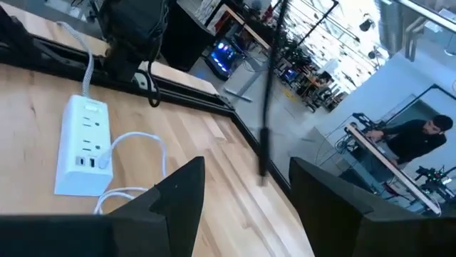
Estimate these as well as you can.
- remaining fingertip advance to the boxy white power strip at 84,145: 142 millimeters
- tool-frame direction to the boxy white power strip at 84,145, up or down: down
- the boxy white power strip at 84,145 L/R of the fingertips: left
